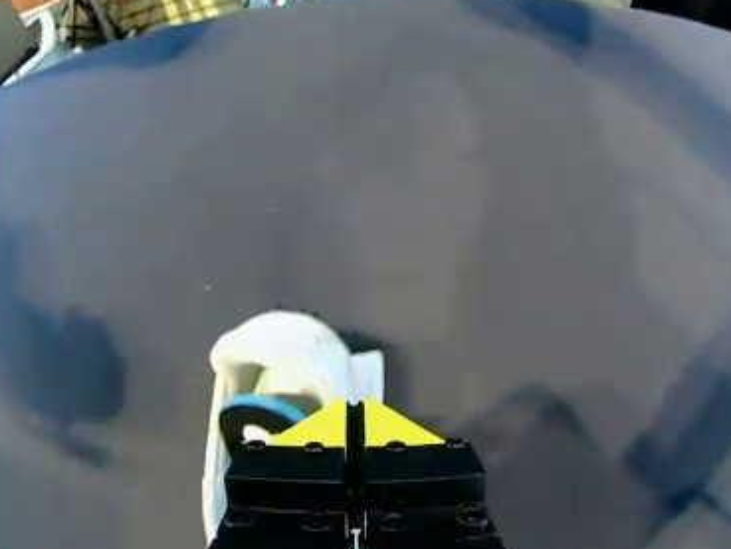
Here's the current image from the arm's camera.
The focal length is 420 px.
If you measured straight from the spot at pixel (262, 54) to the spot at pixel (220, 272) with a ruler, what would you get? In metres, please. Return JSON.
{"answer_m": 0.220}
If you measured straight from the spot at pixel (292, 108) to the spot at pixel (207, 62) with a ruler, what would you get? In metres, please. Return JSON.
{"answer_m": 0.124}
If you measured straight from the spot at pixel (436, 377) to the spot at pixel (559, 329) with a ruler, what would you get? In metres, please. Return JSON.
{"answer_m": 0.093}
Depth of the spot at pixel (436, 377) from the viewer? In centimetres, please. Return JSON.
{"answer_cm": 27.3}
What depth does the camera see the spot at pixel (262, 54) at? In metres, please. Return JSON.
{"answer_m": 0.361}
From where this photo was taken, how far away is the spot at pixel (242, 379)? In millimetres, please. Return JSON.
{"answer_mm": 193}
